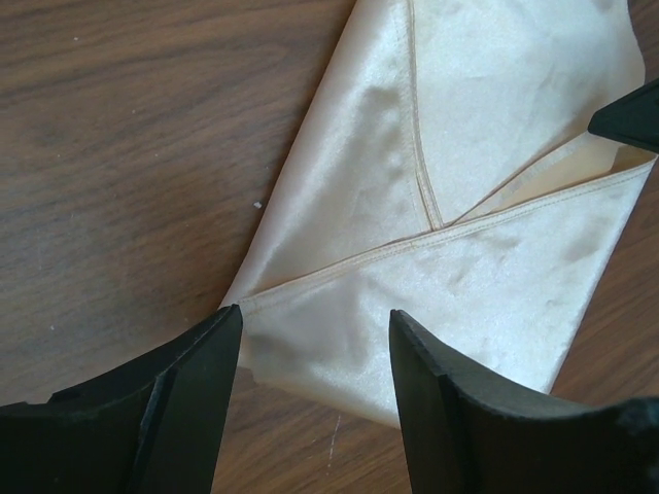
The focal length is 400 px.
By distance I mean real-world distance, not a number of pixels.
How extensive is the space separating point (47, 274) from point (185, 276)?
0.195ft

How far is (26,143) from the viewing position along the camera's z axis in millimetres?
172

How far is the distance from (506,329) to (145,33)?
0.862ft

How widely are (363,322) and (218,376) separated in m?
0.110

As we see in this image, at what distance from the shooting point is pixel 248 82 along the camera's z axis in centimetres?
19.9

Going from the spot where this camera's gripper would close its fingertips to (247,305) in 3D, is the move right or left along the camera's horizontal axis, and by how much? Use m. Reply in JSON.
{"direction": "left", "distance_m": 0.033}

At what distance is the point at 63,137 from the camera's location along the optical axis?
17.6cm

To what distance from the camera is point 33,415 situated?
0.153 feet

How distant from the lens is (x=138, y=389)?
0.074 metres

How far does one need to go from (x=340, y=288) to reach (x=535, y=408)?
0.152 metres

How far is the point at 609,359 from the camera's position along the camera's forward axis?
0.311 m

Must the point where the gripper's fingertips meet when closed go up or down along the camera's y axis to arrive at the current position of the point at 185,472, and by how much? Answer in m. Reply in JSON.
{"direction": "down", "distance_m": 0.027}

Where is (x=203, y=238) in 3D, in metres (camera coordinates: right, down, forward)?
(-0.067, -0.006, 0.201)

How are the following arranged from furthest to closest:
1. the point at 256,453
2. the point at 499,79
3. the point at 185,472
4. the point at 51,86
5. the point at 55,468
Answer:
the point at 499,79 > the point at 256,453 > the point at 51,86 > the point at 185,472 > the point at 55,468

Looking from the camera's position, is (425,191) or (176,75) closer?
(176,75)

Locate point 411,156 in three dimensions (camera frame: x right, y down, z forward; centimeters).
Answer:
(4.2, -5.3, 22.7)

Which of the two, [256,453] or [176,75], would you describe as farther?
[256,453]

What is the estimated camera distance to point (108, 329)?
19.1cm

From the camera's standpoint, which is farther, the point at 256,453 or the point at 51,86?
the point at 256,453

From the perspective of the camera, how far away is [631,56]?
0.923ft

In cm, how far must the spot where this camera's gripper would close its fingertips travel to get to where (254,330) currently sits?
5.4

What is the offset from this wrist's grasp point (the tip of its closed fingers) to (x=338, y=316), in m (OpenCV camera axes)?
(0.009, 0.010, 0.061)

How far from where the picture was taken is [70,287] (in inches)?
7.24

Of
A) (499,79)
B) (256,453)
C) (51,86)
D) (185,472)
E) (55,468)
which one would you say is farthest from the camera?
(499,79)

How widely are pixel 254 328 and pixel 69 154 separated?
0.114 m

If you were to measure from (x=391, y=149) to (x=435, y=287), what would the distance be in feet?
0.284

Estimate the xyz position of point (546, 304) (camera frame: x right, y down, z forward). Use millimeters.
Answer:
(143, 37, 271)
